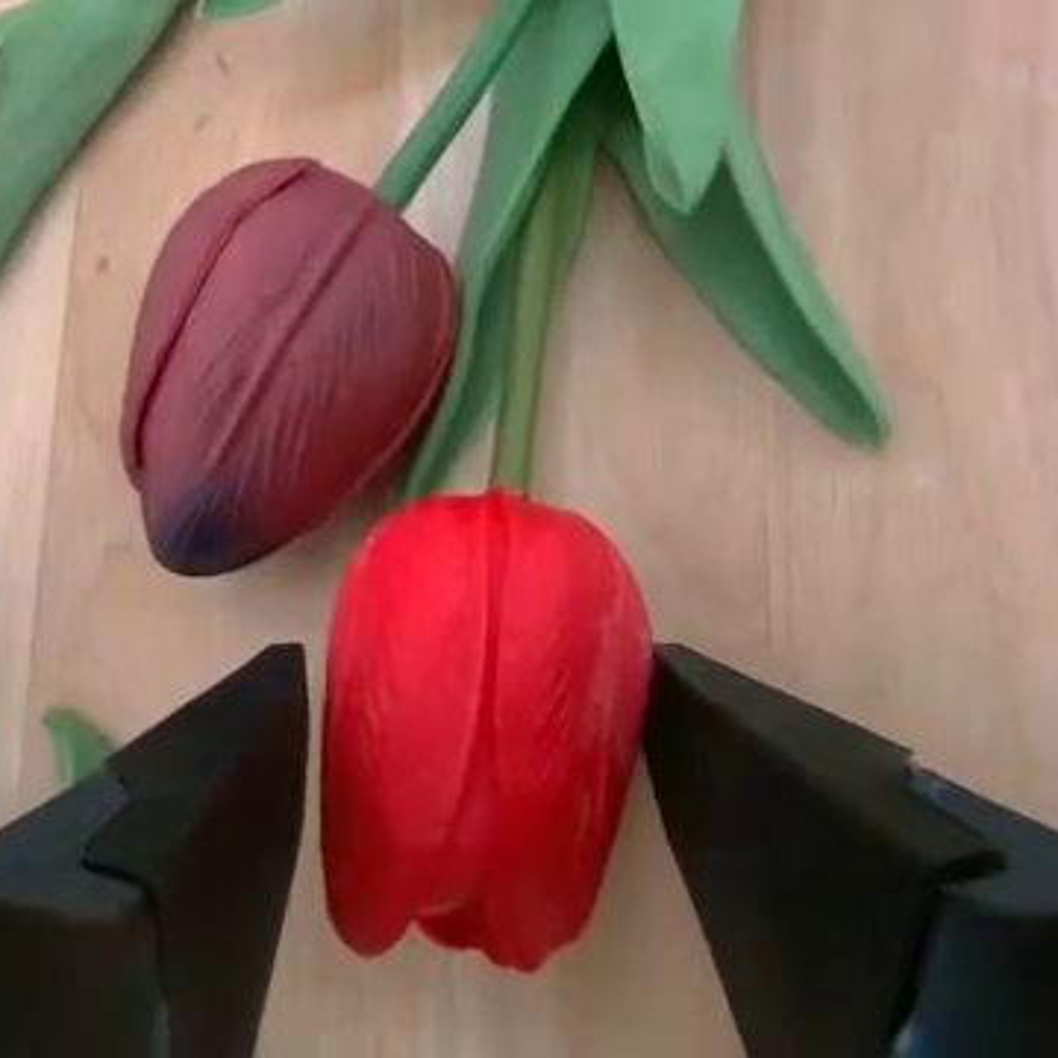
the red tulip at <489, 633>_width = 0.031 m.
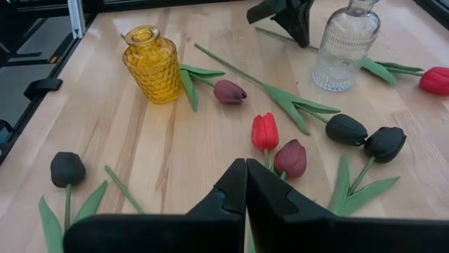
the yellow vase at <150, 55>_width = 0.068 m.
